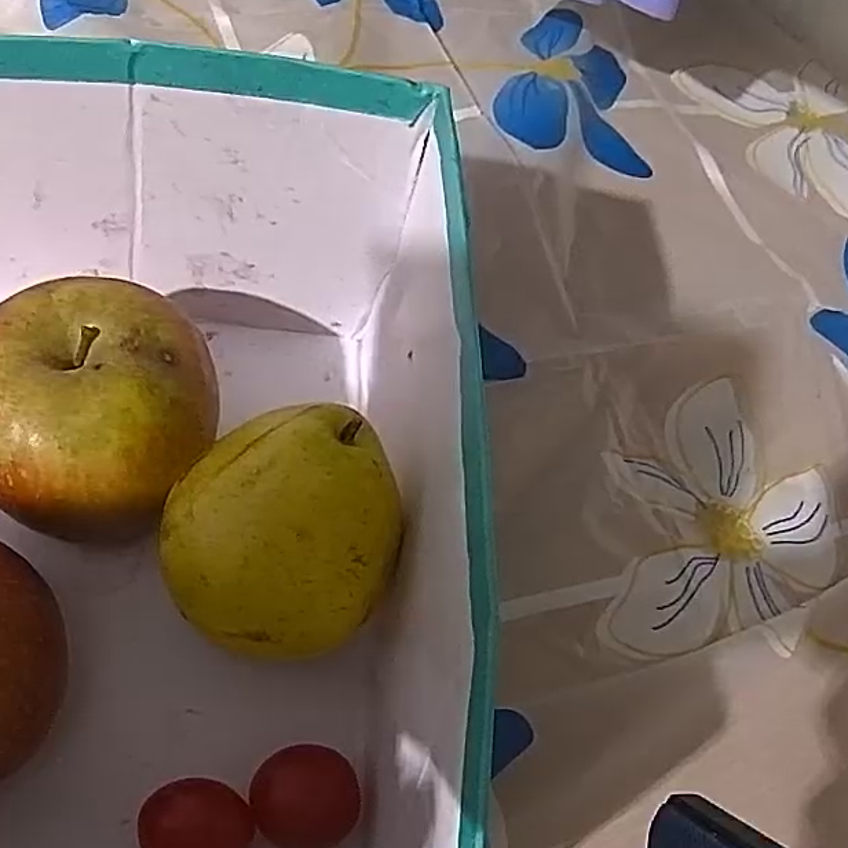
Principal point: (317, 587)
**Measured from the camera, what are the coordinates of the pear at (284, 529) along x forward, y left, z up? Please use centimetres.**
(22.6, 0.6, 0.7)

